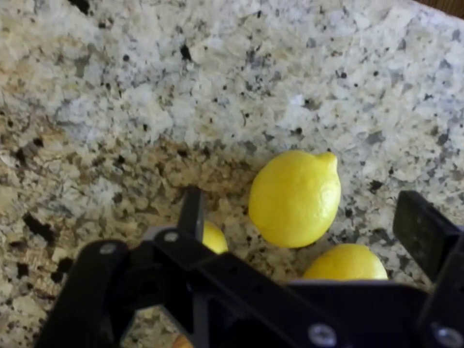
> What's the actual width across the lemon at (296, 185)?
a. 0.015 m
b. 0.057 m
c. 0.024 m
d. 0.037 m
b
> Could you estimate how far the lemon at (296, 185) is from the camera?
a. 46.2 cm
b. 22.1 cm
b
